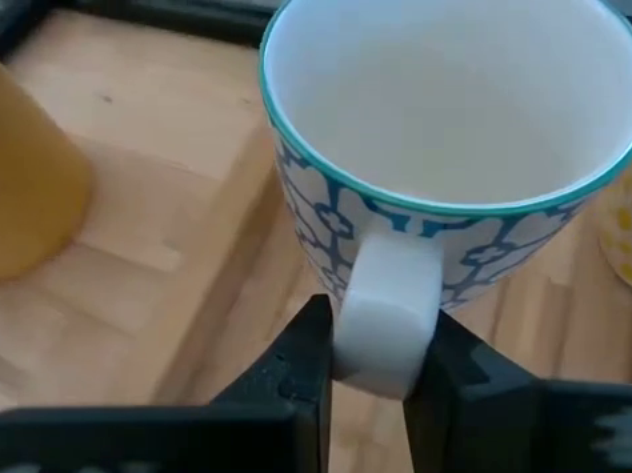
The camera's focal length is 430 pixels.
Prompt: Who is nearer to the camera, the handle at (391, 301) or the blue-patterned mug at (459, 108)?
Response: the handle

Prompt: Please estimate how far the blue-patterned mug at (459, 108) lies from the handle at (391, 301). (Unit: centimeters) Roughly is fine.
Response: 7 cm

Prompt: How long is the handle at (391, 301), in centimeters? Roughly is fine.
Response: 3 cm

